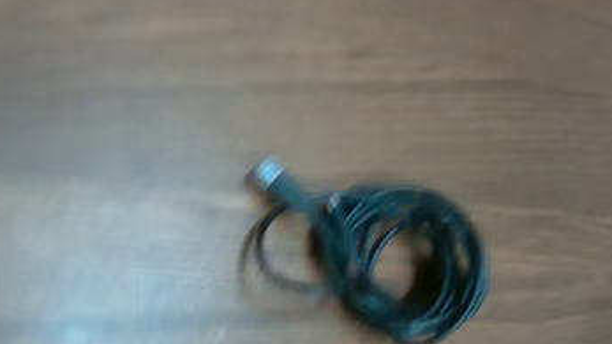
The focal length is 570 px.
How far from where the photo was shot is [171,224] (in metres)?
0.328

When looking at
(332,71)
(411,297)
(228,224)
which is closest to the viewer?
(228,224)

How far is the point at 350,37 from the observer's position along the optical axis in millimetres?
449

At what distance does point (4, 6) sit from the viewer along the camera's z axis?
323 mm

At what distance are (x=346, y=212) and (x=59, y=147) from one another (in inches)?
7.08

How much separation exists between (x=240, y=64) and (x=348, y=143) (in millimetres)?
93

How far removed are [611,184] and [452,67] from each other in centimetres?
19.0

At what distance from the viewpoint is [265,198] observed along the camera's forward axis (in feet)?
1.197

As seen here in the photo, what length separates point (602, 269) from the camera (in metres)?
0.502

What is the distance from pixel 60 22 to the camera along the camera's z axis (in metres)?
0.337

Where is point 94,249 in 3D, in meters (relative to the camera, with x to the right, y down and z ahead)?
(-0.116, 0.042, 0.301)

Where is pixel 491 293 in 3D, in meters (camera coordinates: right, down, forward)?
(0.135, 0.090, 0.431)

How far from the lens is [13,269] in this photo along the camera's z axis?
0.277 meters

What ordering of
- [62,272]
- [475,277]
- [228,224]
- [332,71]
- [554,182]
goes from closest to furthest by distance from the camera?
[62,272], [228,224], [475,277], [332,71], [554,182]

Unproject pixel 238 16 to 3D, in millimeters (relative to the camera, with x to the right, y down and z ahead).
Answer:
(-48, -108, 405)

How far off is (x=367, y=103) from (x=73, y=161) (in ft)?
0.717

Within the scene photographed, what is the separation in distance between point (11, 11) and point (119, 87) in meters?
0.075

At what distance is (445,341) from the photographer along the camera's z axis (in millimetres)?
397

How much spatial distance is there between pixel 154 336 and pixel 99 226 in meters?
0.067

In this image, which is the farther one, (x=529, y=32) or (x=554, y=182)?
(x=529, y=32)

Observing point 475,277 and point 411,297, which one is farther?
point 411,297

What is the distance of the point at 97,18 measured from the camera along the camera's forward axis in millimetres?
350

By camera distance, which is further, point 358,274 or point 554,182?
point 554,182
